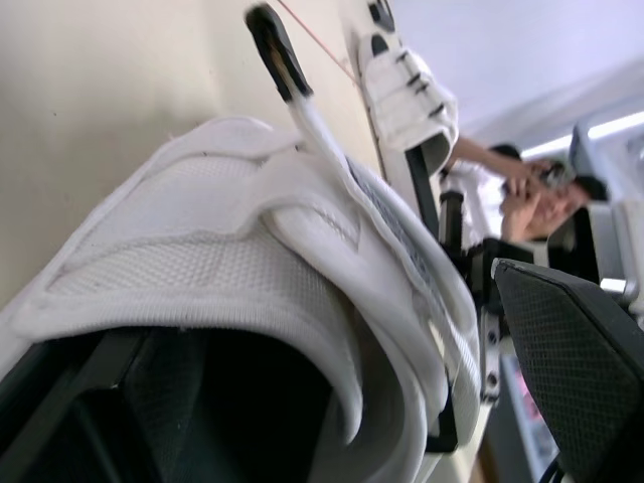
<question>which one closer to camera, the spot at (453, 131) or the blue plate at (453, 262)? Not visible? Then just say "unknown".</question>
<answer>unknown</answer>
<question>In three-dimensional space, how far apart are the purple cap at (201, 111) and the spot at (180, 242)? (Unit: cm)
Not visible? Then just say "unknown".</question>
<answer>unknown</answer>
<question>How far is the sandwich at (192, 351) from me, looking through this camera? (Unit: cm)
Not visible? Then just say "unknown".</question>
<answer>unknown</answer>
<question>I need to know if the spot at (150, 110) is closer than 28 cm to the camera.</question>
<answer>Yes.</answer>
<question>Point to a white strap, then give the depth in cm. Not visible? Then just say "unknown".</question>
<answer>(320, 245), 7.4 cm</answer>
